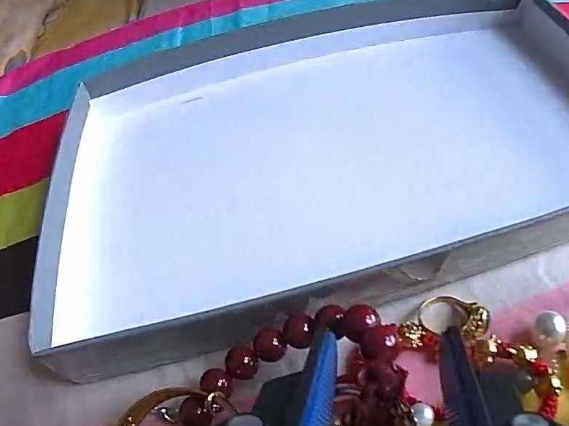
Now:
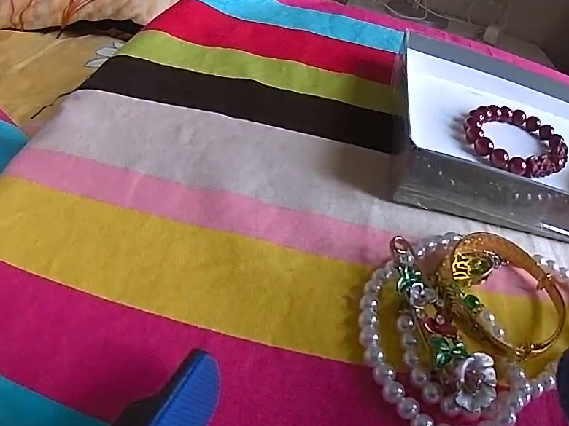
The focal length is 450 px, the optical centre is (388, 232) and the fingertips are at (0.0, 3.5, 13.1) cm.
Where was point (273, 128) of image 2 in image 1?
out of view
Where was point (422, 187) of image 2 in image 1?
[85, 369]
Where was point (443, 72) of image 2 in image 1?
[147, 97]
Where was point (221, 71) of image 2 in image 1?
out of view
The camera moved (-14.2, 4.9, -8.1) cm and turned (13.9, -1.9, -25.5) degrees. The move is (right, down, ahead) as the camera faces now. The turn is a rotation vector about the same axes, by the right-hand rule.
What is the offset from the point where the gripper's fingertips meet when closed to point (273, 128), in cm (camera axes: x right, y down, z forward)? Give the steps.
In image 1: out of view, so can't triangulate
Depth: about 23.5 cm
Right of the camera: about -6.3 cm
Down from the camera: about -5.7 cm
From the fingertips = (right, down, depth) - fingertips = (-6.3, -5.7, 23.5) - (0.0, 3.5, 13.1) = (-6.3, -9.2, 10.4) cm
Would closing now pinch that exact spot? no
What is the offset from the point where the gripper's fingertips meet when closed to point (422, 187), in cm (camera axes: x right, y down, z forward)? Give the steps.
In image 1: (85, 369)
Lens distortion: too large to triangulate
Depth: about 20.8 cm
Right of the camera = (x - centre x) * depth / focal length = (422 - 388) * 20.8 / 450 = 1.6 cm
Down from the camera = (y - centre y) * depth / focal length = (187 - 232) * 20.8 / 450 = -2.1 cm
From the fingertips = (right, down, depth) - fingertips = (1.6, -2.1, 20.8) - (0.0, 3.5, 13.1) = (1.6, -5.6, 7.7) cm
Would closing now pinch that exact spot? no
